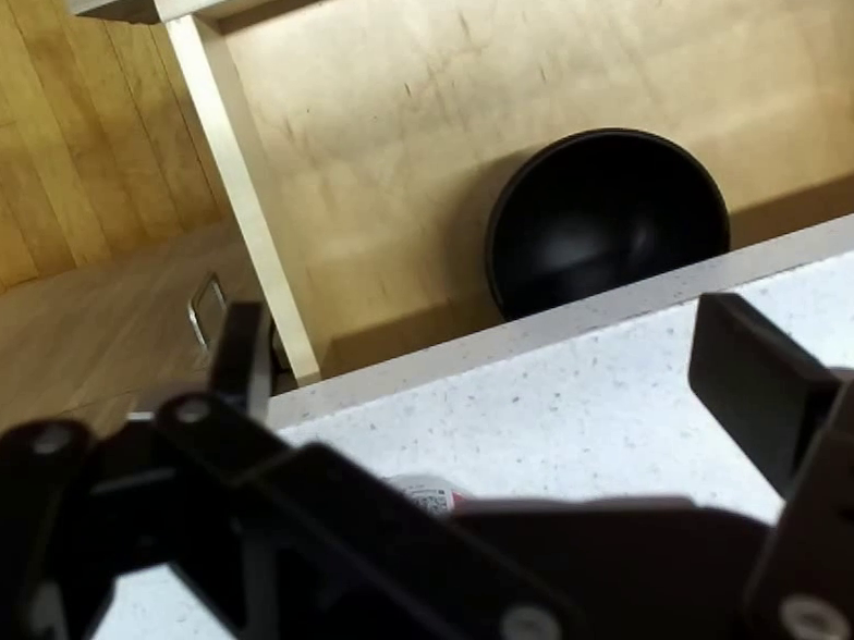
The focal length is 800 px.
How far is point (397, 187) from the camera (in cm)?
45.0
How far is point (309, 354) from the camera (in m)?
0.383
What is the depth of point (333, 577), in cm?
8.3
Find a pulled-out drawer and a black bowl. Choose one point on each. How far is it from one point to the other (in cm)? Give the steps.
Pulled-out drawer: at (379, 118), depth ≈ 44.1 cm
Black bowl: at (608, 221), depth ≈ 41.8 cm
Difference across the image ≈ 13.2 cm
Depth difference = 44.1 − 41.8 = 2.3 cm
Distance = √(difference across the image² + depth difference²) = √(13.2² + 2.3²) = 13.4 cm
